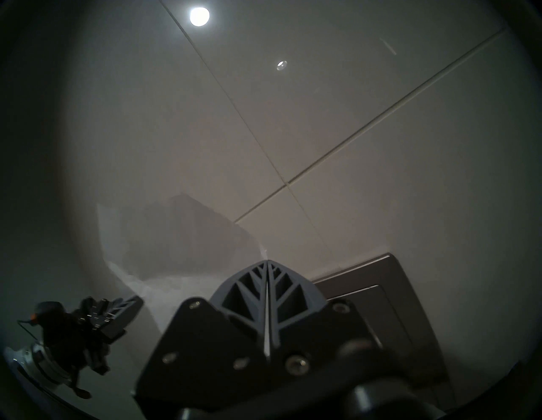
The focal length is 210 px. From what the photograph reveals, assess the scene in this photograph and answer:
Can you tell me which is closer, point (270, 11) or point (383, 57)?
point (383, 57)

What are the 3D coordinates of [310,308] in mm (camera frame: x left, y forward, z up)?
(-16, 76, -38)

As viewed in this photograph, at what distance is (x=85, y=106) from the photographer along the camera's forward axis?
1.652 ft

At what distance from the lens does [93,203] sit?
0.610m

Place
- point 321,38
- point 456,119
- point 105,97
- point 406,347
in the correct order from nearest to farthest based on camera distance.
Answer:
1. point 456,119
2. point 321,38
3. point 406,347
4. point 105,97

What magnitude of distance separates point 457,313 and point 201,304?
262mm

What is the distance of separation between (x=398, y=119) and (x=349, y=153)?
0.176ft

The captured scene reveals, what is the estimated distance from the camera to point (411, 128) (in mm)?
168

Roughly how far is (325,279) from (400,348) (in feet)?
0.420

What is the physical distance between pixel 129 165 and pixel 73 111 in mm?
468

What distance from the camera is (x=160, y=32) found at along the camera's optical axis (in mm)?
286

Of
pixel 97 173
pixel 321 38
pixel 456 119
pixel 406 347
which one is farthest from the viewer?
pixel 97 173

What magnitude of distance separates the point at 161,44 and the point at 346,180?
0.363 m

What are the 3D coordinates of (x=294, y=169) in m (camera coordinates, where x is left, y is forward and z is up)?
(-0.031, 0.235, 0.044)

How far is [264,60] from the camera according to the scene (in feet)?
0.717

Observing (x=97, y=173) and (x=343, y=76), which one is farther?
(x=97, y=173)

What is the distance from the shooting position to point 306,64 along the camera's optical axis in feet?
0.649

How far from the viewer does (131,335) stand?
83.3cm

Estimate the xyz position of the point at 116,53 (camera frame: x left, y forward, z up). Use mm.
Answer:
(337, 367, 345)

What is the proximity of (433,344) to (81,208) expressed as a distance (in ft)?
3.509

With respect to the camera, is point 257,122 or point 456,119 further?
point 257,122

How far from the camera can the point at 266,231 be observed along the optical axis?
27.9cm

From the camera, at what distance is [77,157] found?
0.620m
